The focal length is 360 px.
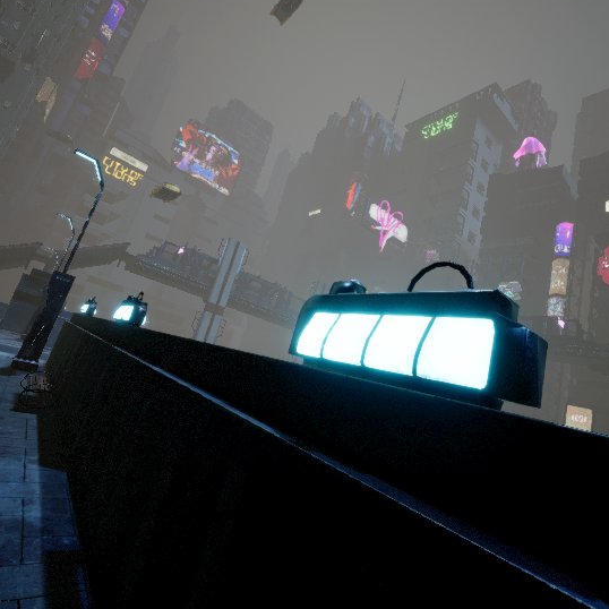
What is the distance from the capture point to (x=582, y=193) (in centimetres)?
5042

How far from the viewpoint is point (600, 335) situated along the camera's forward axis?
44.3 meters

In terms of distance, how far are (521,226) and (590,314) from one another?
60.2 feet

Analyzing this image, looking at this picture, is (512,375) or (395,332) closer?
(512,375)

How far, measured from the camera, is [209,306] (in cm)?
4184

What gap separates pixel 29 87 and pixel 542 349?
227 feet

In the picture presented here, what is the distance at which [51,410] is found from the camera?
7.70m

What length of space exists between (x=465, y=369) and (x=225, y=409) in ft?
4.90

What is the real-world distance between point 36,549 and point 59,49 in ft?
259

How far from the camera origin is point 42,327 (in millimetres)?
11190

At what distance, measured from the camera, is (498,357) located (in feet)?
3.96

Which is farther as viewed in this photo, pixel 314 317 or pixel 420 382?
pixel 314 317

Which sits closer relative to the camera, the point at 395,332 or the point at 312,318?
the point at 395,332

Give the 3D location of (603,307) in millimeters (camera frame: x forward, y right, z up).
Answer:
(42540, 36850, -340)

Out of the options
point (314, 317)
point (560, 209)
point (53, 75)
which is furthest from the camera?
point (53, 75)

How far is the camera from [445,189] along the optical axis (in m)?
76.6

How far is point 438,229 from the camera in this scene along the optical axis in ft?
247

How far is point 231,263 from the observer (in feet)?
142

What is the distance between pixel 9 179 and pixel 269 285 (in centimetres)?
6342

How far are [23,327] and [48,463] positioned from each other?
74.0ft

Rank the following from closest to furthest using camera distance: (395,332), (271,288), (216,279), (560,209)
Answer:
(395,332), (216,279), (271,288), (560,209)

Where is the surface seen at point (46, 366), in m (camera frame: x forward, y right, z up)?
(12.49, -8.43, -2.01)

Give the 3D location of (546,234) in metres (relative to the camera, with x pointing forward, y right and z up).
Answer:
(56.03, 39.10, 11.27)
